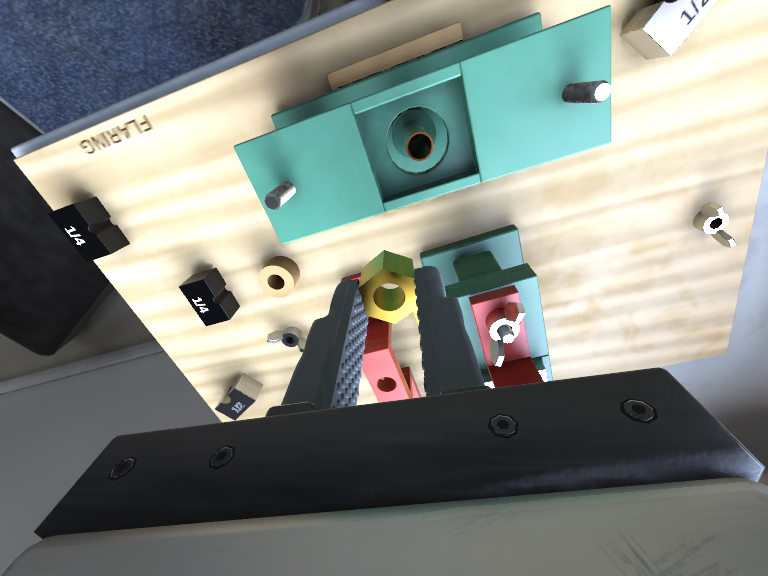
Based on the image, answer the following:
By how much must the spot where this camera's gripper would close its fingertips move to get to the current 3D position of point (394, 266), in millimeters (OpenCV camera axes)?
(2, -11, -9)

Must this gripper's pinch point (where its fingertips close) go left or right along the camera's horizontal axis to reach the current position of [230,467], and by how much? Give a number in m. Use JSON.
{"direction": "left", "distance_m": 0.030}

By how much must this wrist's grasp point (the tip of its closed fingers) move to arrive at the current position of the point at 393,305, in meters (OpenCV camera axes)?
(0.001, 0.006, -0.001)

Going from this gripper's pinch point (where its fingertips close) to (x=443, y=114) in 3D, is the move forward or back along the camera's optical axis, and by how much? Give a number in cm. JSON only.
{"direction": "forward", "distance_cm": 2.0}

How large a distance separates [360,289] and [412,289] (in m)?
0.022

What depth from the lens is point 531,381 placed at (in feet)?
0.663

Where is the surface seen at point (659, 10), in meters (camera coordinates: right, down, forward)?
(0.154, -0.155, 0.189)

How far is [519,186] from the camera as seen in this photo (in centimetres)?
26.0

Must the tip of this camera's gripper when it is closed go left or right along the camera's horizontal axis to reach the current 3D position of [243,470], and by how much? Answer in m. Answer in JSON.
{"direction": "left", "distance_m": 0.027}

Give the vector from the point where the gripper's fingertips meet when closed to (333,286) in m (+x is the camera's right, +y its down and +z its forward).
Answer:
(-0.049, -0.003, 0.155)

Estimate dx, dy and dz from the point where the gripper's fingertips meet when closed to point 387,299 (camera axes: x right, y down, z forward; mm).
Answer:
(-1, 3, 4)

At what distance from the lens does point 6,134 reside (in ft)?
3.037

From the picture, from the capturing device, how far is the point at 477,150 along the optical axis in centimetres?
16.9

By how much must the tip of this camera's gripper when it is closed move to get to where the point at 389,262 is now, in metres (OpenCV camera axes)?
(-0.001, -0.013, -0.007)

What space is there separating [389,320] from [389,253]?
1.20 inches

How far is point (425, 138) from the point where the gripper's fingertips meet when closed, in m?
0.096

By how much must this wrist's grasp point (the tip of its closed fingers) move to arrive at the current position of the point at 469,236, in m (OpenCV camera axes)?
(0.068, -0.045, 0.128)

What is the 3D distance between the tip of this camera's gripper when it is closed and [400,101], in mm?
97

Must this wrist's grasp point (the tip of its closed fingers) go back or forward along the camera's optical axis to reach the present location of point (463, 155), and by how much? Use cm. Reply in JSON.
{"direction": "forward", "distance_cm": 2.9}

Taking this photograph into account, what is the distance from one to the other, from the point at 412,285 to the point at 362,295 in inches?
0.86
